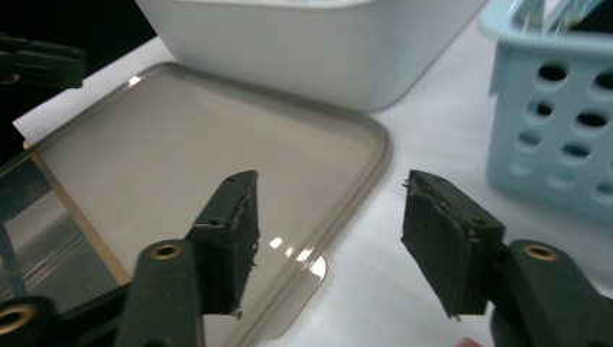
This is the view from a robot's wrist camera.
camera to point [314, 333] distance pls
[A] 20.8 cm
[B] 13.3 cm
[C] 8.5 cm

B

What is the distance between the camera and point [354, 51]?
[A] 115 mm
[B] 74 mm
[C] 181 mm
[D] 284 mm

C

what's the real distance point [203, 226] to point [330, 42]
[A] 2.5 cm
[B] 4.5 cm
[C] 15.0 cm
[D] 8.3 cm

C

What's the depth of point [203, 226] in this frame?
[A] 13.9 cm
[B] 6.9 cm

B

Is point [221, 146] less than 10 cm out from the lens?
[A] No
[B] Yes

A

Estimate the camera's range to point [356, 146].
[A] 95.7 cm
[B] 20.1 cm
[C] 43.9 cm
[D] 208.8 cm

B

